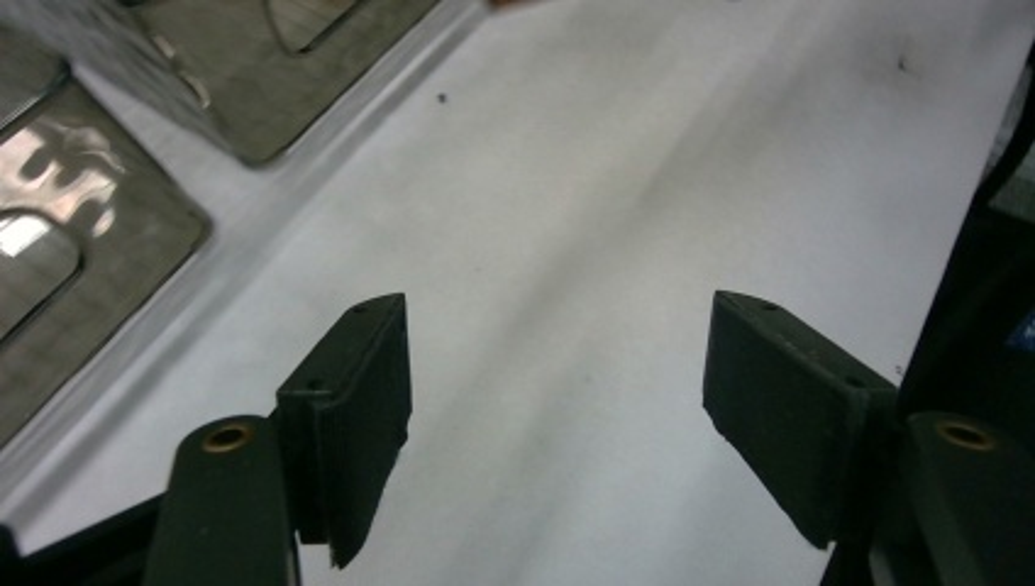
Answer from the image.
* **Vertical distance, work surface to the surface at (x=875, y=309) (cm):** 0.0
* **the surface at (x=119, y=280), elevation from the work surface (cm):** 1.9
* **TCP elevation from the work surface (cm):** 6.9
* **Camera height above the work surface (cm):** 17.6
